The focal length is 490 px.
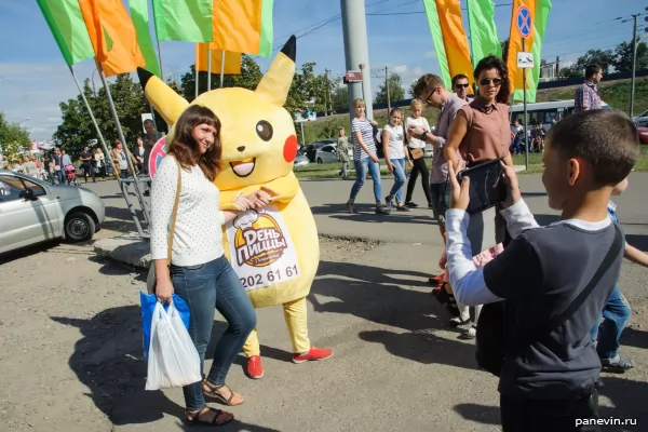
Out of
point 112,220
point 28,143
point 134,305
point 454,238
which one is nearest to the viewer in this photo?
point 454,238

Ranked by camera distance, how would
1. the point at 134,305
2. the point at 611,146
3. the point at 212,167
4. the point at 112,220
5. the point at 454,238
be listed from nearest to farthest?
1. the point at 611,146
2. the point at 454,238
3. the point at 212,167
4. the point at 134,305
5. the point at 112,220

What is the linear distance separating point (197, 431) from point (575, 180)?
8.34 feet

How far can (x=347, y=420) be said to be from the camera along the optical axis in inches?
115

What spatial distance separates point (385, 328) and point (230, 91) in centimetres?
228

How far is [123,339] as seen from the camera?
171 inches

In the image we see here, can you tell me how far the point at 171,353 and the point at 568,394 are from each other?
196cm

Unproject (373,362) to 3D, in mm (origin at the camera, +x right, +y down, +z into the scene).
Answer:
(362, 1078, 3582)

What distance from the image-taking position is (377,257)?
20.0 ft

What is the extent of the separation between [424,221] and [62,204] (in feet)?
20.6

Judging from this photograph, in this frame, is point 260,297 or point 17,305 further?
point 17,305

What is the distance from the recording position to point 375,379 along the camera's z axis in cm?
335

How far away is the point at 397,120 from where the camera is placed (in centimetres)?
816

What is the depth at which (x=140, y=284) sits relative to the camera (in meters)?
5.89

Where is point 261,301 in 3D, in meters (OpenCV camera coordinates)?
(-0.43, 0.60, 3.40)

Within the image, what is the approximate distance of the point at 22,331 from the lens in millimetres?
4801

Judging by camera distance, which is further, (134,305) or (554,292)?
(134,305)

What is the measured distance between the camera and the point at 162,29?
516cm

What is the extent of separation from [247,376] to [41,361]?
1.89 metres

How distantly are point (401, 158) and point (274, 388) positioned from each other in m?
5.85

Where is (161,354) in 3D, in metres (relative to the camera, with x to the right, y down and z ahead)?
(-0.89, 0.76, 2.65)

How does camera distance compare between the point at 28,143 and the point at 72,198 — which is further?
the point at 28,143

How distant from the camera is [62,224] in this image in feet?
27.9
